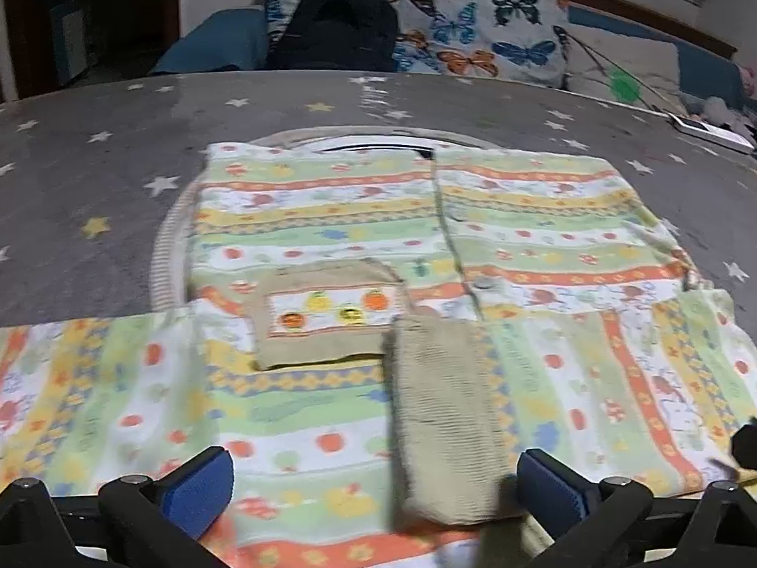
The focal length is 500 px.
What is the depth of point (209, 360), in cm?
19.0
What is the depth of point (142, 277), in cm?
24.3
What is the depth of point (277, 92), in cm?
45.9
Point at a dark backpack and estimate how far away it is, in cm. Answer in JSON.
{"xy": [338, 26], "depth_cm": 117.4}
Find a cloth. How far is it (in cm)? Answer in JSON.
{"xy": [448, 440], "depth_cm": 17.0}
